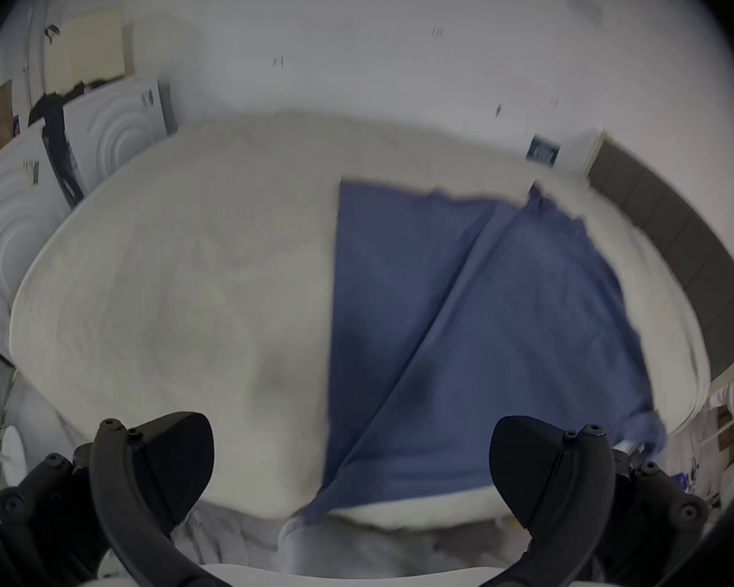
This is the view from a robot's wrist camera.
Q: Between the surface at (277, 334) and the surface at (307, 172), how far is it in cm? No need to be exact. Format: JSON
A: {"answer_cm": 35}
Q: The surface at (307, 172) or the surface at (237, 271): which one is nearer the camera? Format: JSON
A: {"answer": "surface at (237, 271)"}
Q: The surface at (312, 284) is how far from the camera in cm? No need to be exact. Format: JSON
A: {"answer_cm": 29}
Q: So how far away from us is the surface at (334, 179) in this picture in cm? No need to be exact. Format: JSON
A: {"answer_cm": 44}
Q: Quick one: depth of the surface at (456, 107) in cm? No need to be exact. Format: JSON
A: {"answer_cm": 86}
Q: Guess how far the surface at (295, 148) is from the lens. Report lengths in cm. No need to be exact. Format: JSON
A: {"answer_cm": 54}
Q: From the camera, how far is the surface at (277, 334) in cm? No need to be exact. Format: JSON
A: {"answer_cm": 24}
